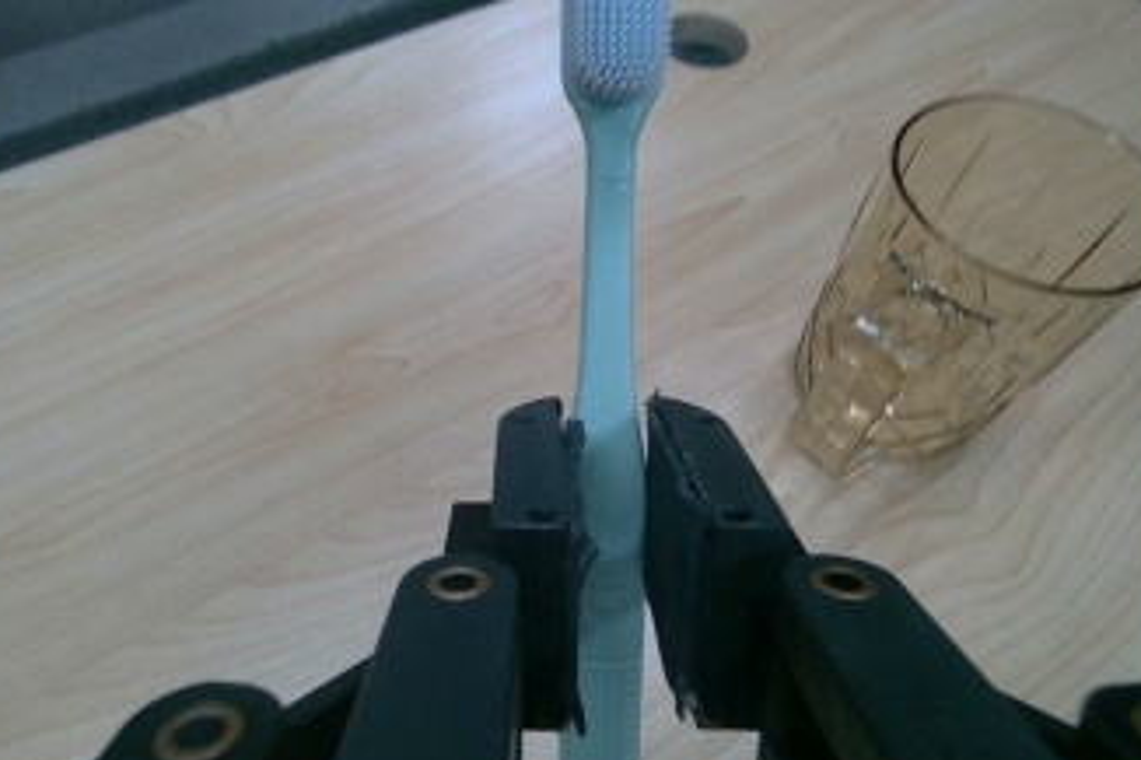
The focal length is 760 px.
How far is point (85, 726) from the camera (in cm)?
22.3
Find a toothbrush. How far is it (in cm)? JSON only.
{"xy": [614, 47], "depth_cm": 9.4}
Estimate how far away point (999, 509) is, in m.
0.27
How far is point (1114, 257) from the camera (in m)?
0.22
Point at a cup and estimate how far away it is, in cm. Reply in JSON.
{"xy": [1016, 232], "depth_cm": 25.5}
